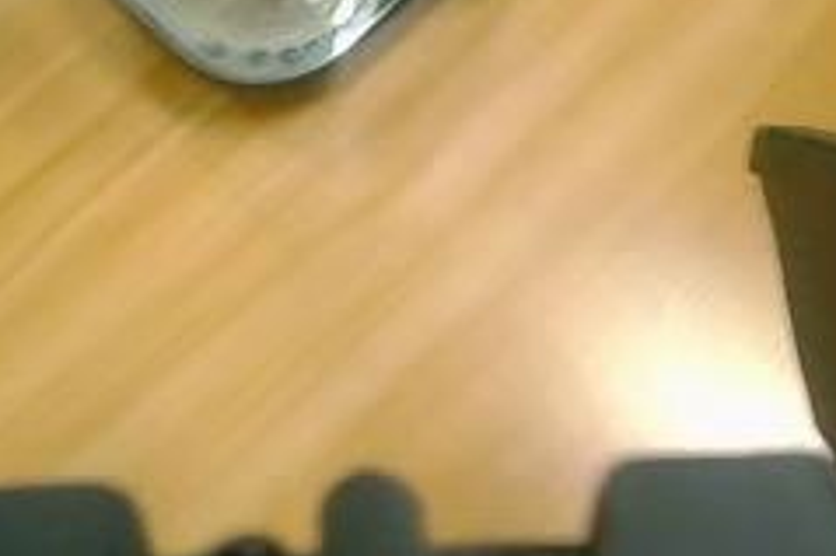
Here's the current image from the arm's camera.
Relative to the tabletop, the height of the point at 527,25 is 0.0 centimeters.
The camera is 27.1 centimeters above the tabletop.
